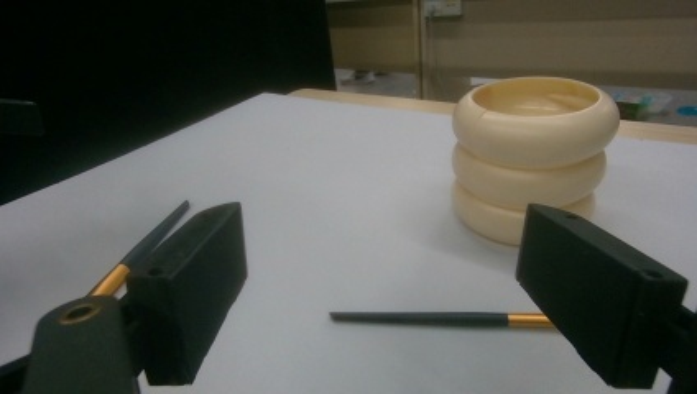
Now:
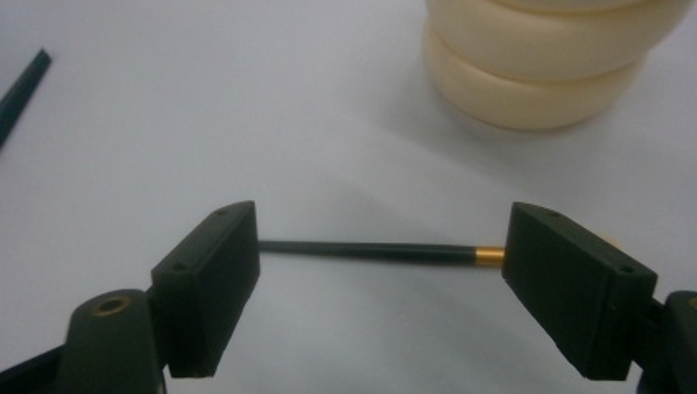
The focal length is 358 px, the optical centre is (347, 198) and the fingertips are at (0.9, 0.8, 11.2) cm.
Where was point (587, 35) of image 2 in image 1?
[553, 180]
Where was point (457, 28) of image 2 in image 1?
[475, 179]
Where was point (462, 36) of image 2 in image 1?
[478, 184]
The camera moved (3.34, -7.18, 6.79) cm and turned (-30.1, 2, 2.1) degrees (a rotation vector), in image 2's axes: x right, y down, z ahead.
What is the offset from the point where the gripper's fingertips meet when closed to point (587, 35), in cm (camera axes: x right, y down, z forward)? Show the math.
Same point in image 1: (553, 180)
Lens distortion: small
With the camera's turn undone = (553, 180) rotated by (30.1, -2, -2.1) degrees = (570, -41)
Disparity in y = -41 - 35 = -76 px
Pixels from centre = -41 - 198 = -239 px
Depth = (focal length * move down - pixels from centre * move ahead) / disparity = (358 * (-7.18) - (-239) * 6.79) / (-76) = (-2570.44 - (-1622.81)) / (-76) = -947.63 / (-76) = 12.5 cm
Right of the camera ≈ 8.5 cm
Down from the camera ≈ -5.8 cm
Offset = (right, down, depth) - fingertips = (8.5, -5.8, 12.5) - (0.9, 0.8, 11.2) = (7.6, -6.6, 1.3) cm
Is that point where the fingertips would close? no
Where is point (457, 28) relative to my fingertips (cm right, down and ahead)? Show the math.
Same point in image 1: (475, 179)
Lens distortion: small
With the camera's turn undone = (475, 179) rotated by (30.1, -2, -2.1) degrees = (479, -40)
Disparity in y = -40 - 28 = -68 px
Pixels from centre = -40 - 198 = -238 px
Depth = (focal length * move down - pixels from centre * move ahead) / disparity = (358 * (-7.18) - (-238) * 6.79) / (-68) = (-2570.44 - (-1616.02)) / (-68) = -954.42 / (-68) = 14.0 cm
Right of the camera = (x - centre x) * depth / focal length = (457 - 347) * 14.0 / 358 = 4.3 cm
Down from the camera = (y - centre y) * depth / focal length = (28 - 198) * 14.0 / 358 = -6.6 cm
Offset = (right, down, depth) - fingertips = (4.3, -6.6, 14.0) - (0.9, 0.8, 11.2) = (3.4, -7.4, 2.8) cm
Is that point where the fingertips would close? no
